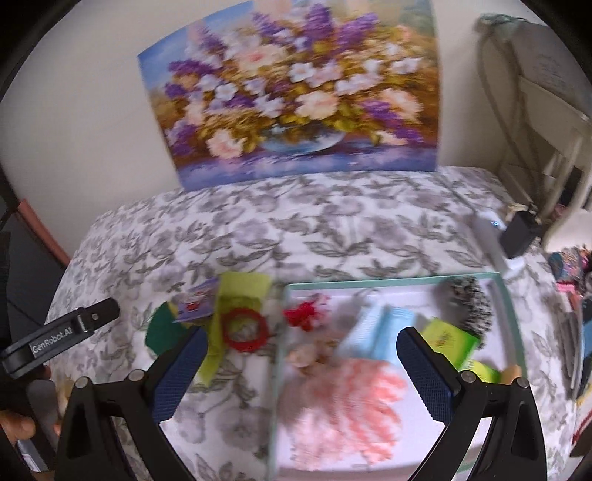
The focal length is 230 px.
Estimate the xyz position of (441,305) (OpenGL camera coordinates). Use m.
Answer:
(0.181, -0.057, -0.247)

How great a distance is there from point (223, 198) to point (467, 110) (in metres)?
0.598

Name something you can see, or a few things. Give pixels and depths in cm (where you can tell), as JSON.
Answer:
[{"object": "black-and-white leopard-print scrunchie", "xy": [468, 305], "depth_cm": 19.6}, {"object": "fluffy pink-and-white chenille cloth", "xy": [347, 403], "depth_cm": 13.6}, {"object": "red frilly scrunchie", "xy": [305, 313], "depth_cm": 24.6}, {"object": "red plastic ring", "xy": [244, 329]}, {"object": "light-blue face mask", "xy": [381, 329], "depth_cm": 21.0}]

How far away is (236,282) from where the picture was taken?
0.887 feet

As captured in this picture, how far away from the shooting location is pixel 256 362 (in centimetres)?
25.1

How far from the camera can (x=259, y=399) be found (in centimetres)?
22.3

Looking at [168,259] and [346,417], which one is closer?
[346,417]

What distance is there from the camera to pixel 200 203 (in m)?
0.466

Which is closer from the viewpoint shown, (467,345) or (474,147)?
(467,345)

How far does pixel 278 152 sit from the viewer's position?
42.8 cm

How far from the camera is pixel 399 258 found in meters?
0.301

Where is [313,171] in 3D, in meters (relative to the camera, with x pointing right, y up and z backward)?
(0.028, 0.187, -0.450)

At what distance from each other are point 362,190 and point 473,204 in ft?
0.743

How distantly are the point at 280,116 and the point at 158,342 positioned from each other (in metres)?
0.431

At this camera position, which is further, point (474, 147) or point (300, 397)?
point (474, 147)

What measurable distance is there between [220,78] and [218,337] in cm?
44.8

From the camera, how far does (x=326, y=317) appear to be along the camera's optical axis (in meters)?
0.259

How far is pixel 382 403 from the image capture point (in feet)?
0.436
